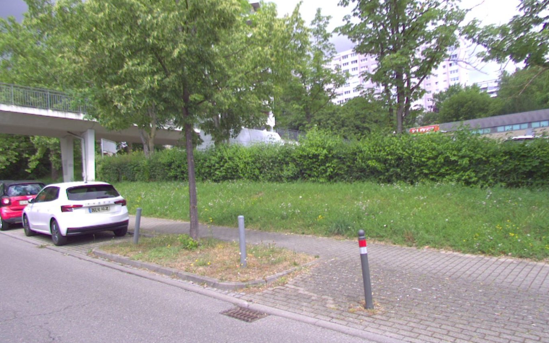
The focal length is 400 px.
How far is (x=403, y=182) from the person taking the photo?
447 inches

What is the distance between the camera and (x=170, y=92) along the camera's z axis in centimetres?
679

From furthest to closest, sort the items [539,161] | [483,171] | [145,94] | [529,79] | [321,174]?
[321,174] > [483,171] > [539,161] > [529,79] > [145,94]

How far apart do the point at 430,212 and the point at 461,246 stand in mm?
1607

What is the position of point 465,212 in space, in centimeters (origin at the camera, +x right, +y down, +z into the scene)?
(391, 82, 823)

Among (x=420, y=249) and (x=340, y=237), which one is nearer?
(x=420, y=249)

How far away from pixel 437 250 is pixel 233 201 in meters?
7.09

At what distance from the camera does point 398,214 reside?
29.3ft

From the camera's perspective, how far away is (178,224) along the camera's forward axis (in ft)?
38.9

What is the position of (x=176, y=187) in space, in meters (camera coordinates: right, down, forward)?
(-3.99, 0.65, 16.40)

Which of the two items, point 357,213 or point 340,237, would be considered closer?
point 340,237

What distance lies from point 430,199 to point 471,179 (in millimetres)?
1648

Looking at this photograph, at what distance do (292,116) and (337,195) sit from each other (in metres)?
4.95

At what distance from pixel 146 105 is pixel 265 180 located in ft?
27.7

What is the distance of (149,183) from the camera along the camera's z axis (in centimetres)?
1871

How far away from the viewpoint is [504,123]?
6518cm

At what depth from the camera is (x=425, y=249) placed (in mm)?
7085

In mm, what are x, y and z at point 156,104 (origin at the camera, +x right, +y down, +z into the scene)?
(-1997, -1095, 6799)

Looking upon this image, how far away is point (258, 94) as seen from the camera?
7.85 m

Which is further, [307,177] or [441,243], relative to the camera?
[307,177]

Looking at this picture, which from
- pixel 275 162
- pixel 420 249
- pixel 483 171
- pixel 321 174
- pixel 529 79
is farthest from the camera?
pixel 275 162

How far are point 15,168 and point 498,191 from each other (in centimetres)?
4912

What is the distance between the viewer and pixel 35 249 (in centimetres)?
928
